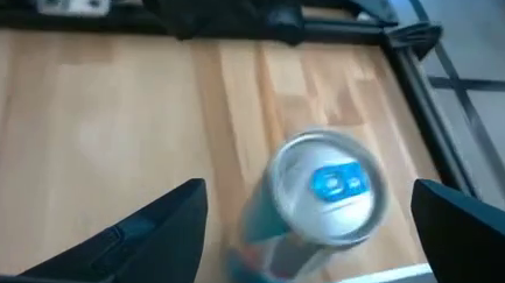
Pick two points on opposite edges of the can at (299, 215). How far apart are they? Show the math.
Real size ≈ 4.7 cm
Opposite edges: (269, 164), (327, 260)
Size in the image = √((327 − 269)² + (260 − 164)²) = 112 px
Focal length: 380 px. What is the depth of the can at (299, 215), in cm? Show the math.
Distance = focal length × real size ÷ size in the image = 380 × 4.7 ÷ 112 = 15.9 cm
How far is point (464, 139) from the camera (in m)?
1.605
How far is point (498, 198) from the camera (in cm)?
148.8
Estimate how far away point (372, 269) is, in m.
0.287
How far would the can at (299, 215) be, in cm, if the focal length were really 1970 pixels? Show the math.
Distance = focal length × real size ÷ size in the image = 1970 × 4.7 ÷ 112 = 82.7 cm
